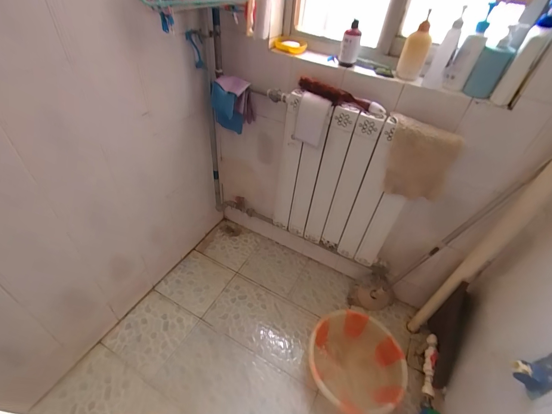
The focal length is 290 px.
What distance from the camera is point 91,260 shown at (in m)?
1.065

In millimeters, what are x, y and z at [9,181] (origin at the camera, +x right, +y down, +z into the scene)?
(-673, -65, 721)

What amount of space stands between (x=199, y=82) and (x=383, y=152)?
75.3cm

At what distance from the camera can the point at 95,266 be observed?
1.090 m

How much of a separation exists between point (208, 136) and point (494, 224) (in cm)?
120.1

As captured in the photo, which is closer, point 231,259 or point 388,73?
point 388,73

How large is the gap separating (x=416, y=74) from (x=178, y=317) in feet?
4.623

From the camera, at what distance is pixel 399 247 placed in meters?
1.235

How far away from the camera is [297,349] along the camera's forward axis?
131.2 centimetres

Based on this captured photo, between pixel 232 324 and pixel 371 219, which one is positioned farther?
pixel 232 324

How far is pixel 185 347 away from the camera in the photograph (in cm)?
125.3

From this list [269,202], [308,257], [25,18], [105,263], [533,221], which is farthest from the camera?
[308,257]

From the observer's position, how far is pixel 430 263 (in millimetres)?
1194

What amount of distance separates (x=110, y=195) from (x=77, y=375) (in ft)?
2.504

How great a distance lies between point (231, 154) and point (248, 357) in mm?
952

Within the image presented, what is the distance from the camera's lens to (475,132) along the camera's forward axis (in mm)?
924

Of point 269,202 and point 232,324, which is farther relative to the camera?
point 269,202

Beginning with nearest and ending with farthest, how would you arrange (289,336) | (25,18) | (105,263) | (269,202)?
(25,18) → (105,263) → (289,336) → (269,202)

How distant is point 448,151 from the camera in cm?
87.6

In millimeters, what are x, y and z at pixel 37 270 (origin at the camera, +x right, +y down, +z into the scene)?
(-740, 197, 887)

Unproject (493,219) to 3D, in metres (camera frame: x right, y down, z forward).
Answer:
(0.760, 0.045, 1.001)

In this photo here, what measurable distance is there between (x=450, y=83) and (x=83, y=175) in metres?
1.208

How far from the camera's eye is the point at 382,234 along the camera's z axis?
1188mm
